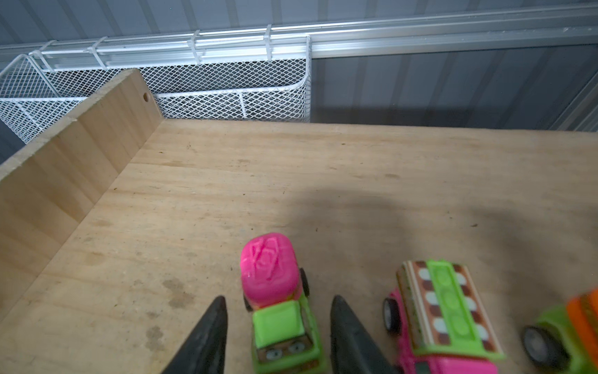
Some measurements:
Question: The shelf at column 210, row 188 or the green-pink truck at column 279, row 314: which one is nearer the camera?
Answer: The green-pink truck.

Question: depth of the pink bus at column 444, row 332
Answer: 8.6 cm.

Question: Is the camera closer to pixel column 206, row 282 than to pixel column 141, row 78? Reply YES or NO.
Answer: YES.

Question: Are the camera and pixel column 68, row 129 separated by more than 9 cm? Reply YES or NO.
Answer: YES.

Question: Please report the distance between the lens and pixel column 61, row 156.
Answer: 13.9 cm.

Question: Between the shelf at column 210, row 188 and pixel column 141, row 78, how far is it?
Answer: 12.4 cm.

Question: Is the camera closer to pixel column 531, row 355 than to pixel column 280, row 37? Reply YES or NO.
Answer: YES.

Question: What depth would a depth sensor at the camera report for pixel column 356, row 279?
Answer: 12.9 cm.

